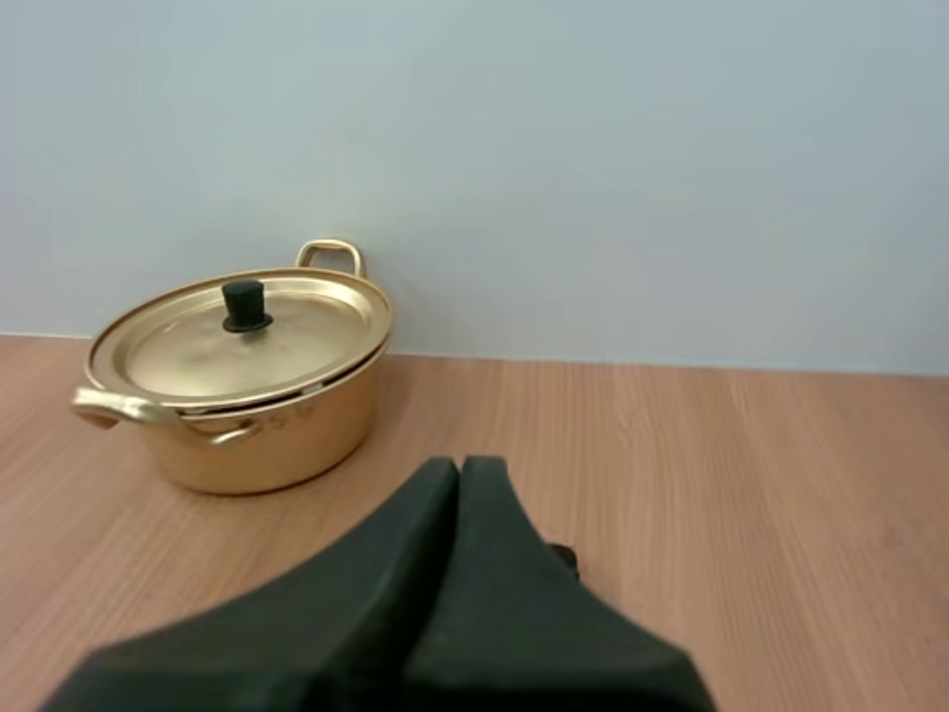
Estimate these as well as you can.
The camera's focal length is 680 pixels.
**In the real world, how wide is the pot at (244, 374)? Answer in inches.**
5.4

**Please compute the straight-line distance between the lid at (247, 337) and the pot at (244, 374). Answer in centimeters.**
3.7

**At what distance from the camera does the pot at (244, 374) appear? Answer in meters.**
0.349

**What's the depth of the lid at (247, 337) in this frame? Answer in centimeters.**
38.0

